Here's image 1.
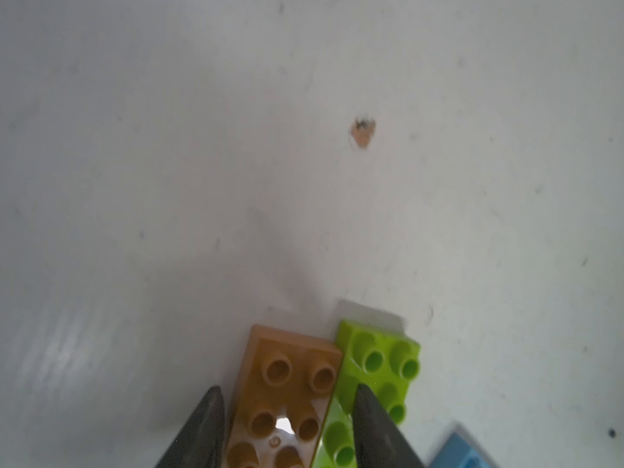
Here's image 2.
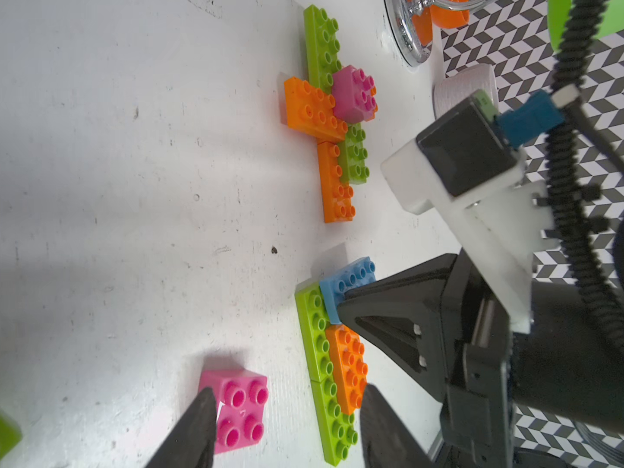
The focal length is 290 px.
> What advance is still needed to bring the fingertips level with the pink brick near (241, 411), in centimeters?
about 3.1 centimeters
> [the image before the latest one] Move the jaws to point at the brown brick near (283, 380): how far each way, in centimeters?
0.4 centimeters right, 0.3 centimeters up
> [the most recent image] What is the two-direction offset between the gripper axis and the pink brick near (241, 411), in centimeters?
1.5 centimeters left, 6.1 centimeters down
